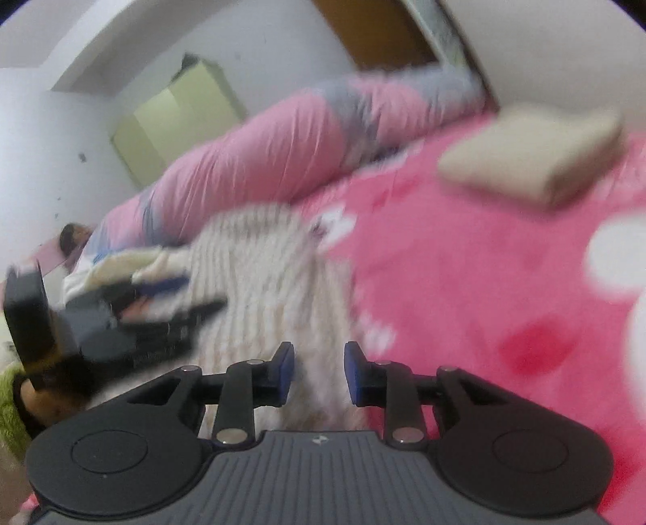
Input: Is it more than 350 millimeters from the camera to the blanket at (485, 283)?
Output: No
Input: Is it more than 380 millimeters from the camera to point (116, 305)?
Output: No
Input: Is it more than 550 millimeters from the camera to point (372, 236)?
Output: No
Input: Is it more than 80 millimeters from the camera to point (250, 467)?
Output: No
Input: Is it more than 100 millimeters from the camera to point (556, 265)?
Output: Yes
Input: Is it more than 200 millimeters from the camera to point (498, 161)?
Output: Yes
